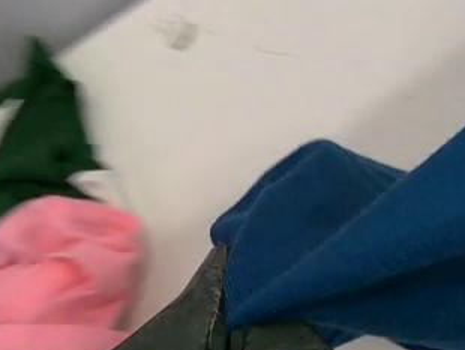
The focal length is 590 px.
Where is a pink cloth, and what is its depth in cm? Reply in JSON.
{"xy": [60, 263], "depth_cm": 38.1}
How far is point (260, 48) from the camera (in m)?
0.45
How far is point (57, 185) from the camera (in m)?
0.41
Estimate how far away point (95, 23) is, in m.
0.51
